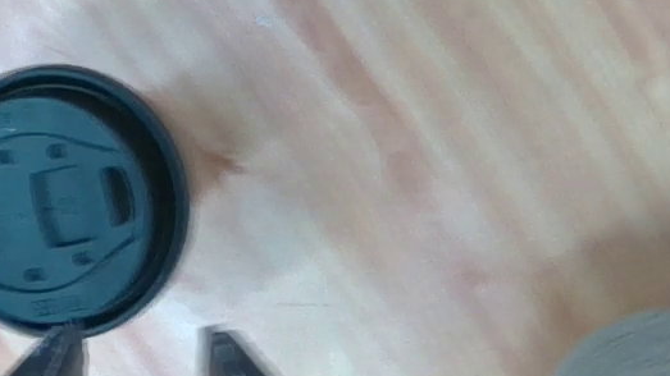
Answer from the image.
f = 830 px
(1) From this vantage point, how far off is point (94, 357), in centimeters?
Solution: approx. 36 centimeters
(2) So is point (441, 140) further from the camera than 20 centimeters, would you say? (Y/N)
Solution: Y
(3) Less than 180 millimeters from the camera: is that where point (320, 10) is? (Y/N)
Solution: N
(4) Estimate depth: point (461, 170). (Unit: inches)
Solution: approx. 14 inches
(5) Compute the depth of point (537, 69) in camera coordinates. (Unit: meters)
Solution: approx. 0.34 meters
